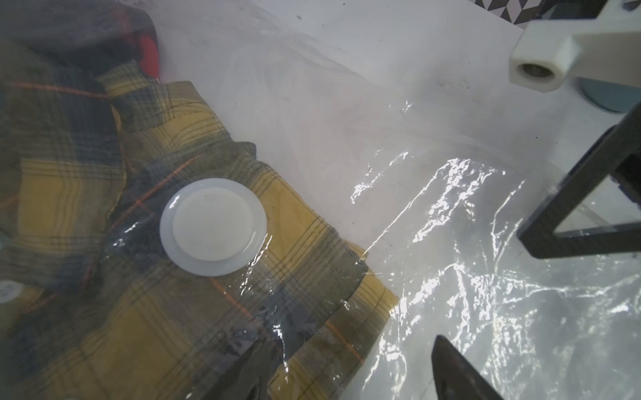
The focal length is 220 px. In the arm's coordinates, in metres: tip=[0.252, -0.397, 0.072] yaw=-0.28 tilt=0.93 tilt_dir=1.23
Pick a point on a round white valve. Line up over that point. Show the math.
Round white valve: pixel (213, 226)
Where the gripper would land: (325, 331)
Error right in the image ≈ -0.072 m
Error up in the image ≈ 0.055 m
Image right, in the arm's axes = (cos(yaw), sin(yaw)) = (cos(-0.28), sin(-0.28)) = (0.961, -0.276)
Image up, in the arm's axes = (-sin(yaw), cos(yaw)) = (0.276, 0.961)
Move = error right × image right + error up × image up = -0.072 × (0.961, -0.276) + 0.055 × (0.276, 0.961) = (-0.054, 0.073) m
Goal = tip + move = (0.252, -0.397) + (-0.054, 0.073) = (0.198, -0.324) m
Distance to move = √((-0.054)² + 0.073²) = 0.091 m
Lined up to begin with (within 0.02 m)? 0.091 ≥ 0.02, so no
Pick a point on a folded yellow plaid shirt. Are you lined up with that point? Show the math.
Folded yellow plaid shirt: pixel (86, 215)
Where the gripper would land: (325, 331)
Error right in the image ≈ -0.140 m
Error up in the image ≈ 0.057 m
Image right, in the arm's axes = (cos(yaw), sin(yaw)) = (cos(-0.28), sin(-0.28)) = (0.961, -0.276)
Image up, in the arm's axes = (-sin(yaw), cos(yaw)) = (0.276, 0.961)
Move = error right × image right + error up × image up = -0.140 × (0.961, -0.276) + 0.057 × (0.276, 0.961) = (-0.119, 0.093) m
Goal = tip + move = (0.252, -0.397) + (-0.119, 0.093) = (0.133, -0.304) m
Distance to move = √((-0.119)² + 0.093²) = 0.151 m
Lined up (within 0.02 m)? 0.151 ≥ 0.02, so no
